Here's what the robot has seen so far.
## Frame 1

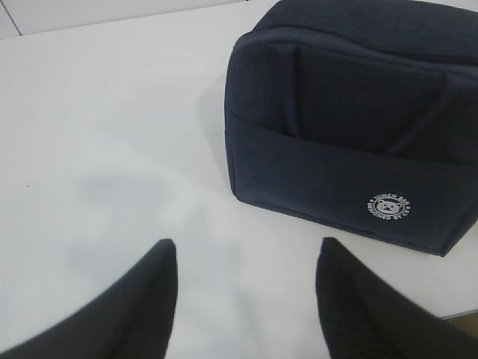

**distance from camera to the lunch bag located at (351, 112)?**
approx. 269 mm

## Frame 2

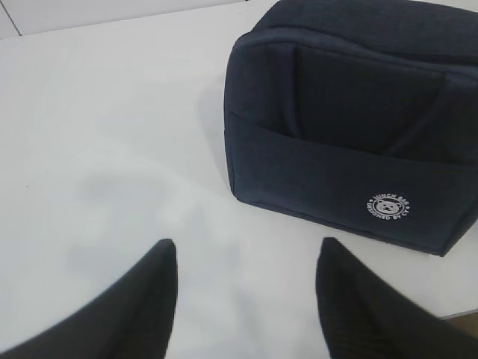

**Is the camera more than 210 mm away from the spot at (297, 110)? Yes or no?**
yes

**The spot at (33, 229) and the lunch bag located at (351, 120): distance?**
approx. 350 mm

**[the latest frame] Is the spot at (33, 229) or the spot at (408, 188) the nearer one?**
the spot at (408, 188)

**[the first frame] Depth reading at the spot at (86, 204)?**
approx. 421 mm

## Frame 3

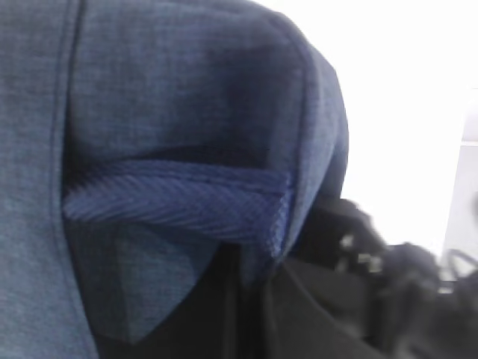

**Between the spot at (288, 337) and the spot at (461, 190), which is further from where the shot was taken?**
the spot at (461, 190)

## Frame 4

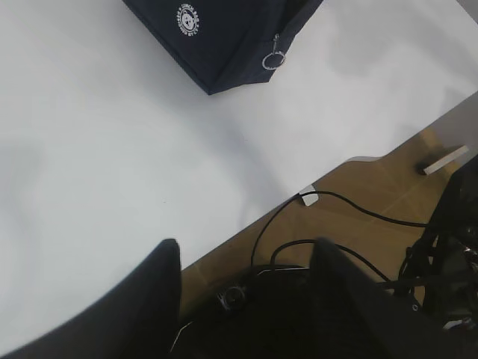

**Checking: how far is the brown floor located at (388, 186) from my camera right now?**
approx. 1386 mm

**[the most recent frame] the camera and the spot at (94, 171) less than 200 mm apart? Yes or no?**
no

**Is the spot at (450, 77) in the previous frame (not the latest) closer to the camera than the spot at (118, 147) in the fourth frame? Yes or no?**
no

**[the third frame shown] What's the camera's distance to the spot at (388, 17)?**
approx. 538 mm

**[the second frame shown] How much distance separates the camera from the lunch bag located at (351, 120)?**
approx. 273 mm

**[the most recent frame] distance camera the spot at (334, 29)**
approx. 590 mm

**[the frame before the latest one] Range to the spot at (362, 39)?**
approx. 508 mm

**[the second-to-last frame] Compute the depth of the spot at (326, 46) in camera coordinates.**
approx. 463 mm

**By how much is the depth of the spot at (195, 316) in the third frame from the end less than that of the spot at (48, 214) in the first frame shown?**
77 mm

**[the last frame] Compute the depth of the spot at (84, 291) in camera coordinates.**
approx. 363 mm

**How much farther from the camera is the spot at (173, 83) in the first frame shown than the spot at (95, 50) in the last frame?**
76 mm

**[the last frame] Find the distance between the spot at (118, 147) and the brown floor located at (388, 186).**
approx. 1192 mm

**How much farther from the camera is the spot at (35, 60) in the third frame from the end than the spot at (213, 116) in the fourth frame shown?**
121 mm

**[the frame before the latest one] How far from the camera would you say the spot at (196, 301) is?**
approx. 80 mm

